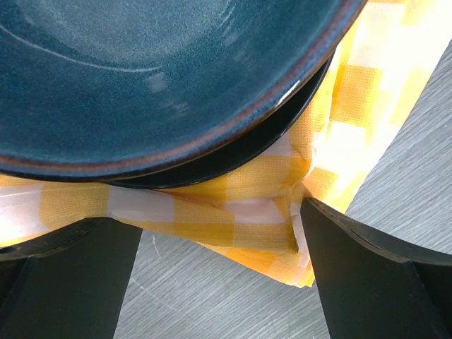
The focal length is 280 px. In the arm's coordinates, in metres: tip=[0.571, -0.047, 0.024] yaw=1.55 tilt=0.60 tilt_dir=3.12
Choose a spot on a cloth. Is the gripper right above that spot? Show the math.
Cloth: at (242, 215)
Spot straight below the gripper: (221, 202)
Offset right in the picture ≈ 0.010 m
Offset up in the picture ≈ 0.000 m
Picture right, in the arm's axes = (cos(yaw), sin(yaw)) = (cos(1.55), sin(1.55)) = (0.021, 1.000)
Picture up, in the arm's axes = (-sin(yaw), cos(yaw)) = (-1.000, 0.021)
Move = offset right × picture right + offset up × picture up = 0.010 × (0.021, 1.000) + 0.000 × (-1.000, 0.021) = (0.000, 0.010) m
New position = tip + move = (0.571, -0.047) + (0.000, 0.010) = (0.571, -0.037) m
Distance to move = √(0.000² + 0.010²) = 0.010 m
Lined up (within 0.02 m)? 0.010 < 0.02, so yes
